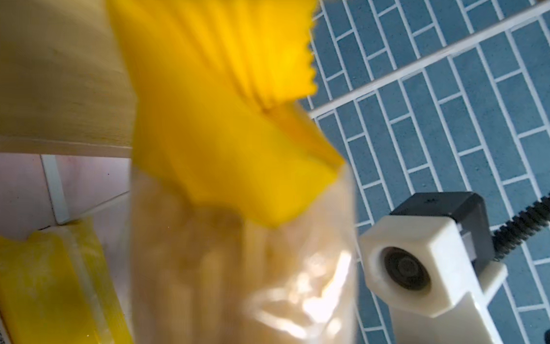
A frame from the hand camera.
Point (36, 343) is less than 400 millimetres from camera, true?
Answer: yes
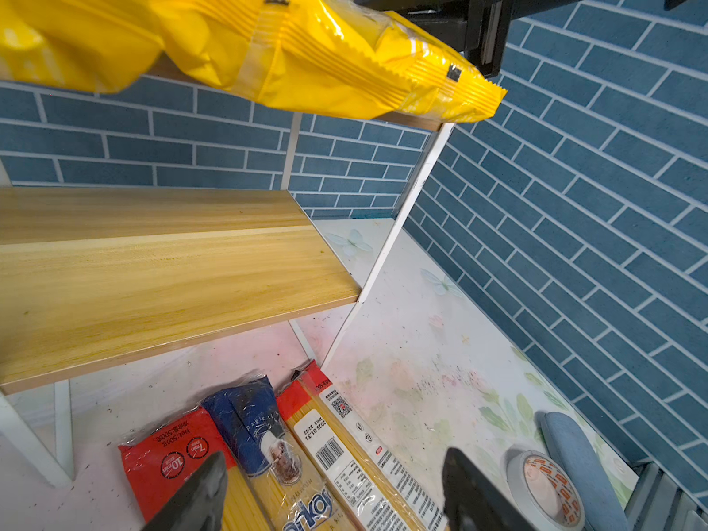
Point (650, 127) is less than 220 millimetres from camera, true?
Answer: no
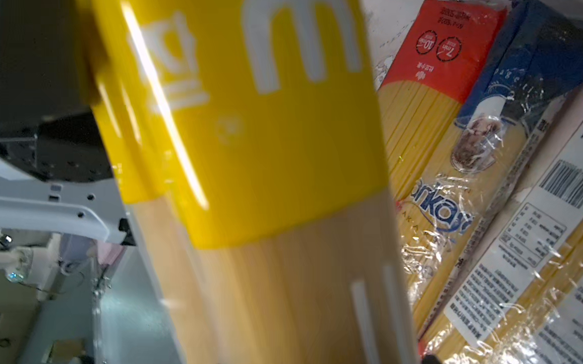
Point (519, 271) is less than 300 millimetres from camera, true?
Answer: yes
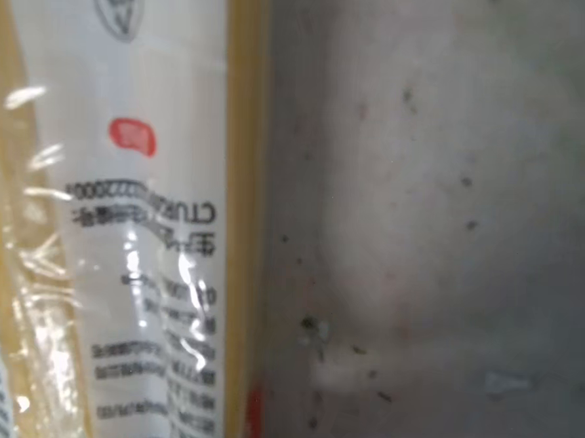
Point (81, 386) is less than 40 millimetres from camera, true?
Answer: no
